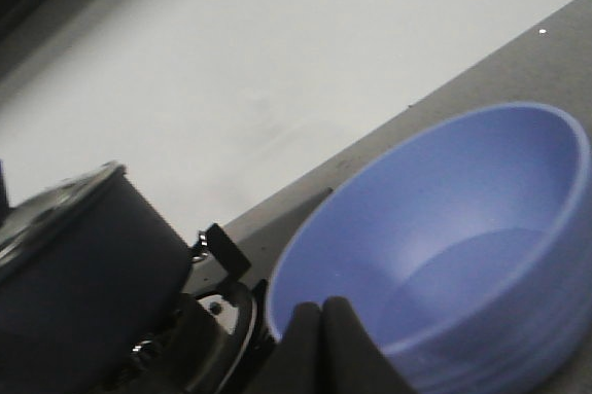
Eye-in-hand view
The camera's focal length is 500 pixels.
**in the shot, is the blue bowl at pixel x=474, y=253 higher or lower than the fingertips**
Higher

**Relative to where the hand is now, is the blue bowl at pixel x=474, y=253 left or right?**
Right

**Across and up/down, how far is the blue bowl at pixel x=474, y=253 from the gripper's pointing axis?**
Right by 8.2 cm / down by 5.1 cm

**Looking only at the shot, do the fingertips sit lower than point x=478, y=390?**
No

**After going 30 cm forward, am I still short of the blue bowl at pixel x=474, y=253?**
No

